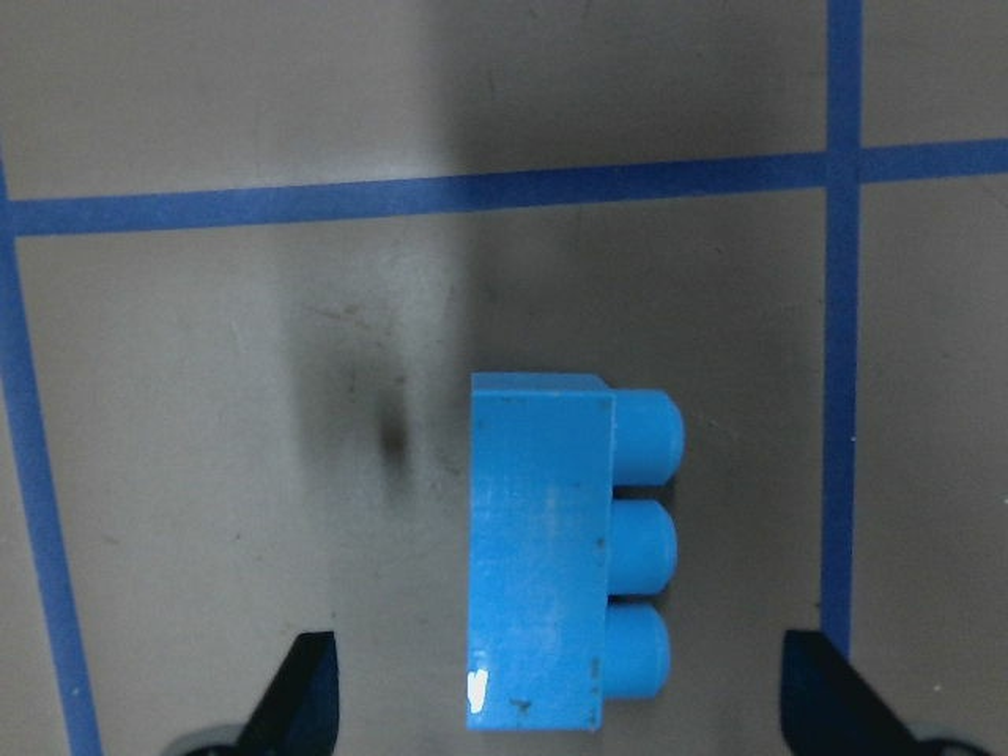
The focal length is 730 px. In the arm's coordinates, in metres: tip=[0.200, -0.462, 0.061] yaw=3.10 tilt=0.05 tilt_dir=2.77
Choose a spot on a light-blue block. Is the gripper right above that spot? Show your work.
Light-blue block: pixel (555, 547)
Going straight down, the gripper lands at: (550, 582)
Gap right in the image ~ 0.002 m
Gap up in the image ~ 0.010 m
Image right, in the arm's axes = (cos(yaw), sin(yaw)) = (cos(3.10), sin(3.10)) = (-0.999, 0.042)
Image up, in the arm's axes = (-sin(yaw), cos(yaw)) = (-0.042, -0.999)
Move = gap right * image right + gap up * image up = 0.002 * (-0.999, 0.042) + 0.010 * (-0.042, -0.999) = (-0.002, -0.010) m
Goal = tip + move = (0.200, -0.462) + (-0.002, -0.010) = (0.198, -0.472) m
Distance to move = sqrt((-0.002)**2 + (-0.010)**2) = 0.010 m
Lined up (within 0.02 m)? 0.010 < 0.02, so yes
